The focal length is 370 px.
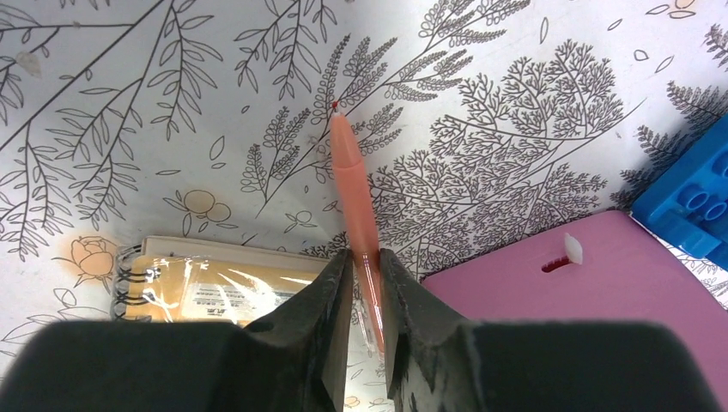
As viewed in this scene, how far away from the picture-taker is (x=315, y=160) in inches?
5.01

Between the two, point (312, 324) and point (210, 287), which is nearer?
point (312, 324)

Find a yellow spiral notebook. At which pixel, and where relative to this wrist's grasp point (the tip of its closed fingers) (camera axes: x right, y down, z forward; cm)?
(206, 284), offset (-6.0, 1.0, -1.1)

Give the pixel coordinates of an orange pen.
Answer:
[352, 172]

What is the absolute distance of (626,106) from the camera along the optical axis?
0.14 m

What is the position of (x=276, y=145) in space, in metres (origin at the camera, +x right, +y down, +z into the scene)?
(-0.030, -0.021, 0.121)

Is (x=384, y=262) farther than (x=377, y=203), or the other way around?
(x=377, y=203)

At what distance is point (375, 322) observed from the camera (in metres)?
0.17

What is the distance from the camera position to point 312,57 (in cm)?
10.8

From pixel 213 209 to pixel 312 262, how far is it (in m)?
0.04

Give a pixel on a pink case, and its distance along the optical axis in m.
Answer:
(593, 293), 0.146 m

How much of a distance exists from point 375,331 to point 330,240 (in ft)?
0.19

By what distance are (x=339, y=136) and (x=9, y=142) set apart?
94mm

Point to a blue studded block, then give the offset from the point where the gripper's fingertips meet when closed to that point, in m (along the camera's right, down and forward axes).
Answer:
[691,193], offset (0.130, -0.025, -0.004)

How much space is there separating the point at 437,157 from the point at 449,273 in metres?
0.06

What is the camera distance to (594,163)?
155mm

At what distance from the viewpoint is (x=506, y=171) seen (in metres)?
0.15

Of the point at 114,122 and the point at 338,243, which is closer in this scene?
the point at 114,122

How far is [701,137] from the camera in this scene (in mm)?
146

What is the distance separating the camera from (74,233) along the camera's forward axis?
4.92 inches

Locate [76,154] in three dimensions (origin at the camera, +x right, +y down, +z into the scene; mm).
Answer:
(-87, -17, 110)
